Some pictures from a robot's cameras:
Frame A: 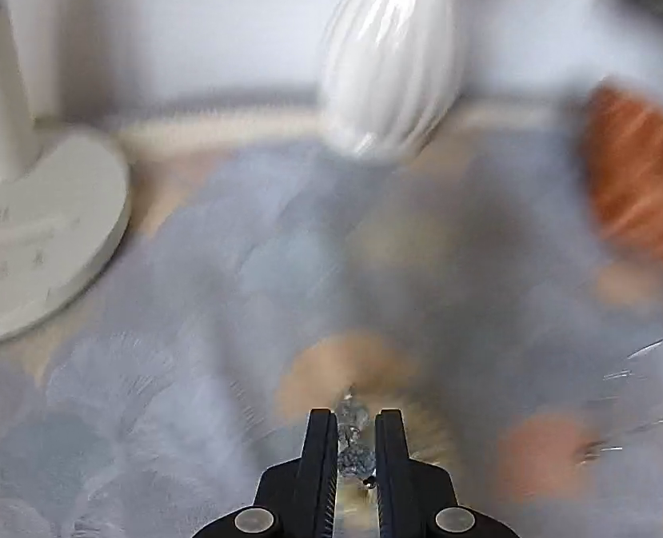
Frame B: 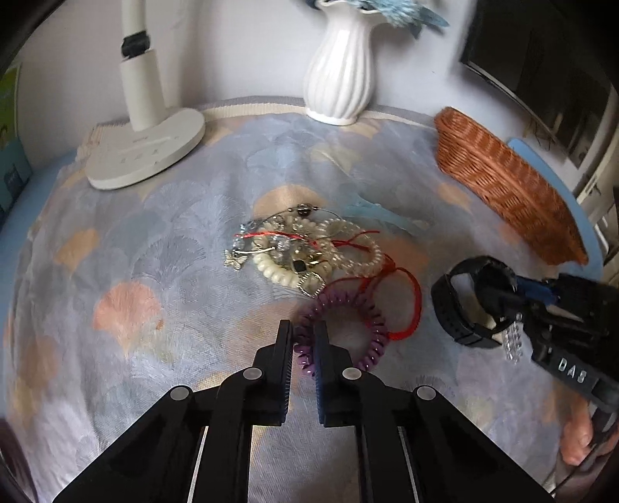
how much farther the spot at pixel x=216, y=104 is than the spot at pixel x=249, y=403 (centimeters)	20.2
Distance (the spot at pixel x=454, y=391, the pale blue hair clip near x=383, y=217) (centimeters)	14.1
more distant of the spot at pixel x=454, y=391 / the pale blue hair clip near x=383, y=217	pale blue hair clip near x=383, y=217
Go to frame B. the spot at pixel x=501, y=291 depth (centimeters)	12.6
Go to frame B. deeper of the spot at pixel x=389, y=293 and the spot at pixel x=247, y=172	spot at pixel x=247, y=172
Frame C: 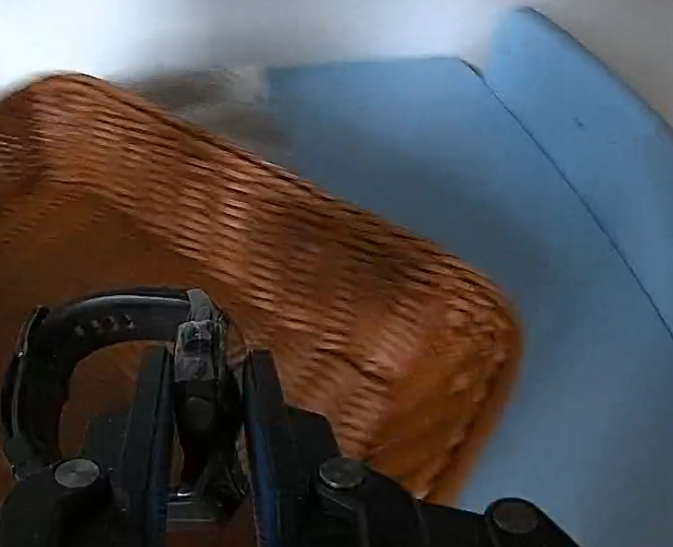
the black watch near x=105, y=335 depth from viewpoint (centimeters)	13.5
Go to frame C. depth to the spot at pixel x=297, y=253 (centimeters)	24.8
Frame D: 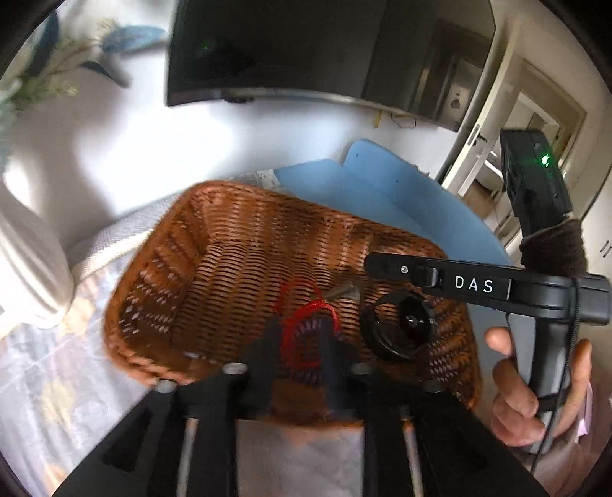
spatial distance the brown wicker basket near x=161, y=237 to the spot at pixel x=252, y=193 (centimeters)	9.7
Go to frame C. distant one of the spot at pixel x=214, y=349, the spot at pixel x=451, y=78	spot at pixel x=451, y=78
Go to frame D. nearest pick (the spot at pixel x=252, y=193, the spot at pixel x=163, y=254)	spot at pixel x=163, y=254
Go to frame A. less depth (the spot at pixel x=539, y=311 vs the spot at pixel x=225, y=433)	spot at pixel x=225, y=433
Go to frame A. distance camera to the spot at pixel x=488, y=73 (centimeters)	41.5
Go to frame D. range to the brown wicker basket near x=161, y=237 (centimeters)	16.0
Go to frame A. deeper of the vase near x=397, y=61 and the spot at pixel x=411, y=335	vase near x=397, y=61
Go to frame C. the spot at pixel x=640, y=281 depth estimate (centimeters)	31.5
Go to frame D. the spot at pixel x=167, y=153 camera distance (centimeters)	22.8
